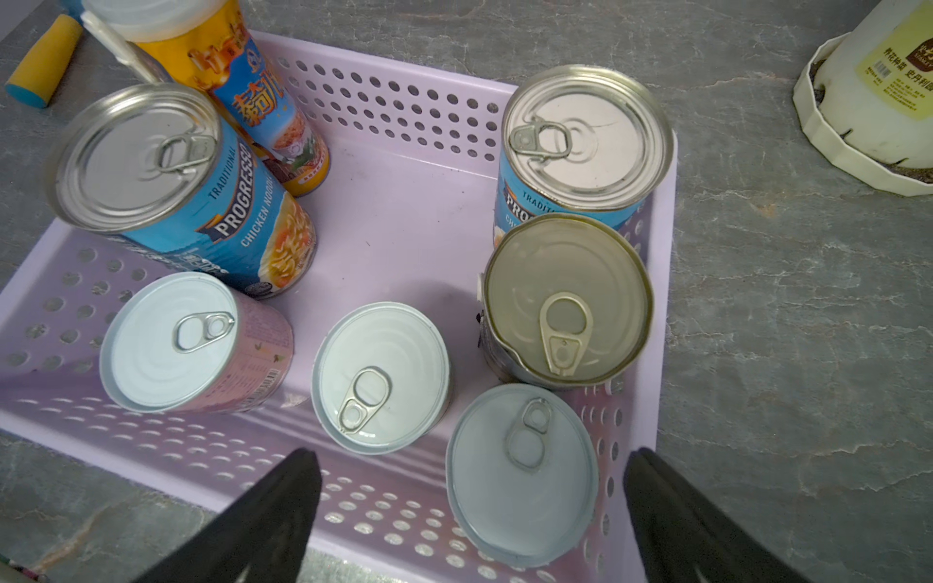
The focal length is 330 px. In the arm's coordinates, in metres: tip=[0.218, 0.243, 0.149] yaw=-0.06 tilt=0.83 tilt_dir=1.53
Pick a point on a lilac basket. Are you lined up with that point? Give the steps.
Lilac basket: at (400, 209)
Going straight down, the gripper lands at: (472, 448)
Gap right in the picture ≈ -0.063 m
Gap up in the picture ≈ 0.167 m
Picture right, in the arm's axes = (cos(yaw), sin(yaw)) = (cos(-0.06), sin(-0.06)) = (0.998, -0.060)
Picture up, in the arm's axes = (-sin(yaw), cos(yaw)) = (0.060, 0.998)
Move = gap right · picture right + gap up · picture up = -0.063 · (0.998, -0.060) + 0.167 · (0.060, 0.998) = (-0.053, 0.170) m
Goal = tip + move = (0.218, 0.243) + (-0.053, 0.170) = (0.165, 0.413) m
Length of the move = √((-0.053)² + 0.170²) = 0.178 m
Lined up (within 0.02 m)? 0.178 ≥ 0.02, so no
